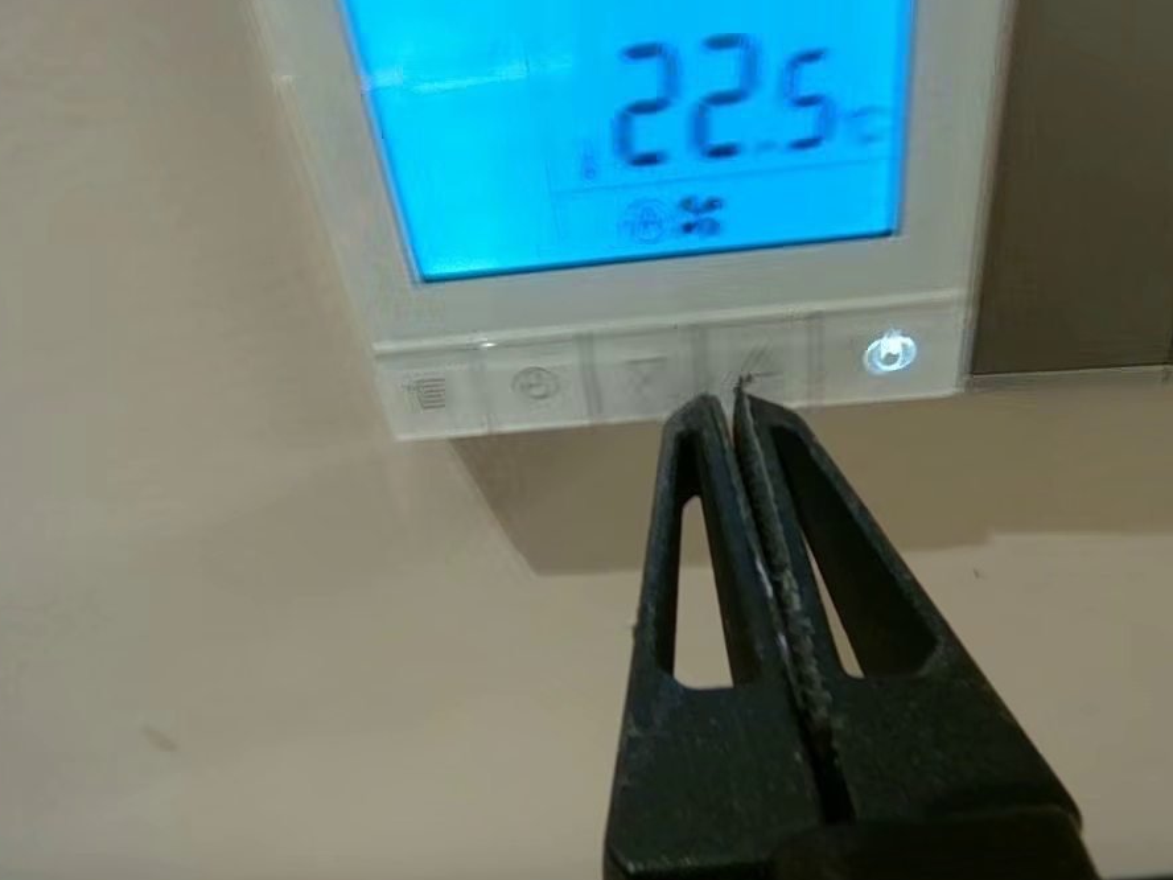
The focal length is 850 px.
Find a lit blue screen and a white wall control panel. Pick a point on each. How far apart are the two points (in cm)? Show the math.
Lit blue screen: at (628, 122), depth ≈ 10.7 cm
White wall control panel: at (958, 161), depth ≈ 10.8 cm
Difference across the image ≈ 4.2 cm
Depth difference = 10.8 - 10.7 = 0.1 cm
Straight-line distance = √(difference across the image² + depth difference²) = √(4.2² + 0.1²) = 4.2 cm
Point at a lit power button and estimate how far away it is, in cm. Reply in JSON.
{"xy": [890, 354], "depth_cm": 12.3}
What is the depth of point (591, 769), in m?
0.213
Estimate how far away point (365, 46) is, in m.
0.103
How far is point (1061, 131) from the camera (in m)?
0.109
